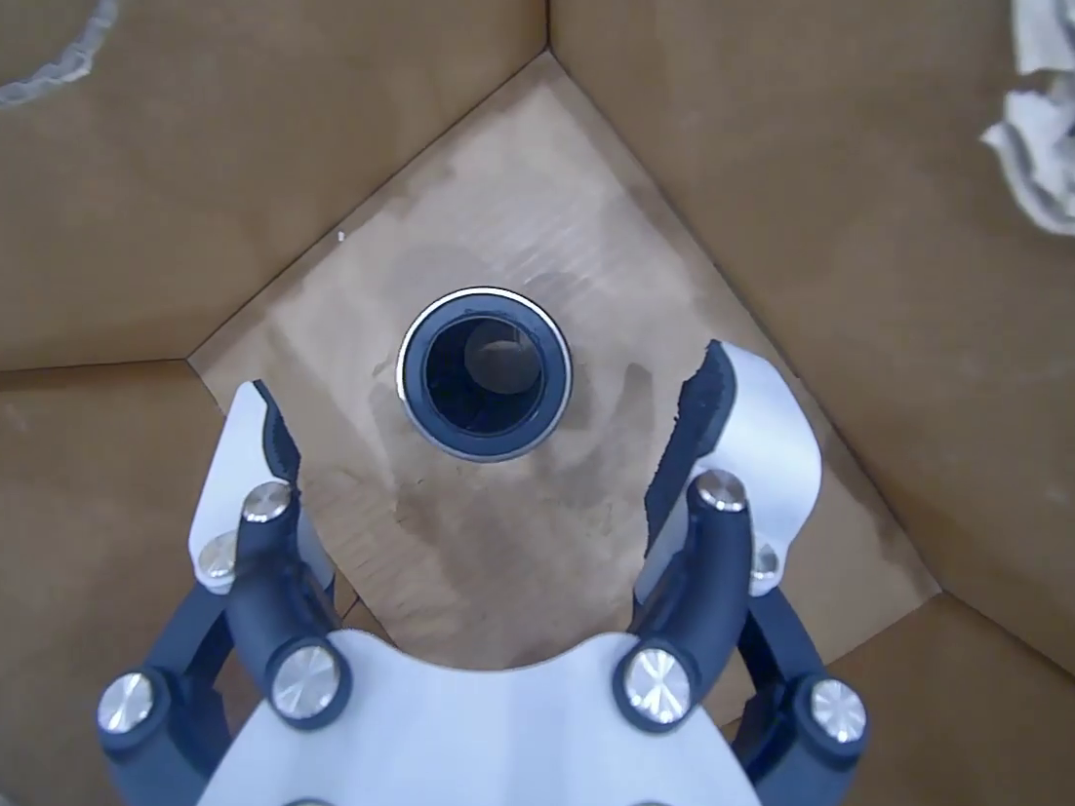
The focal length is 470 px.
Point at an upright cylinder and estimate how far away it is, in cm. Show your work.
Pixel: (482, 442)
Endpoints: (410, 327), (559, 420)
Apparent size = √((559 - 410)² + (420 - 327)²) = 176 px
Real size ≈ 5.1 cm
Depth = focal length · real size / apparent size = 470 · 5.1 / 176 = 13.6 cm
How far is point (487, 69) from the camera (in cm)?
17.7
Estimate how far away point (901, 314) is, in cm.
10.7
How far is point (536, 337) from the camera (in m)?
0.131
